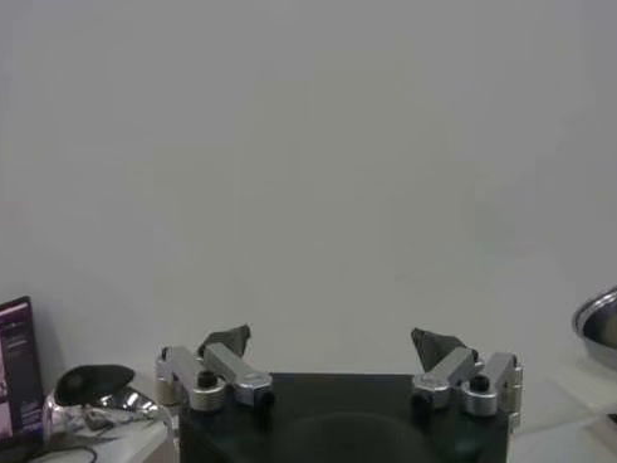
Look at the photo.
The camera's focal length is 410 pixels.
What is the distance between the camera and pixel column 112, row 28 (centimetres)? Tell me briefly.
From the lens, pixel column 112, row 28 is about 72.1 cm away.
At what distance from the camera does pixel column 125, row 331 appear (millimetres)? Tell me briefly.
The camera is separated from pixel column 125, row 331 by 742 mm.
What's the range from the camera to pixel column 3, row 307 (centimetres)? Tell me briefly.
Pixel column 3, row 307 has a depth from the camera of 74.6 cm.
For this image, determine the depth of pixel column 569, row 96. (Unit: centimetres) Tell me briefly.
The camera is separated from pixel column 569, row 96 by 62.5 cm.
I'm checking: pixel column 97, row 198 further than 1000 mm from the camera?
no
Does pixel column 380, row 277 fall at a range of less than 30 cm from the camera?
no
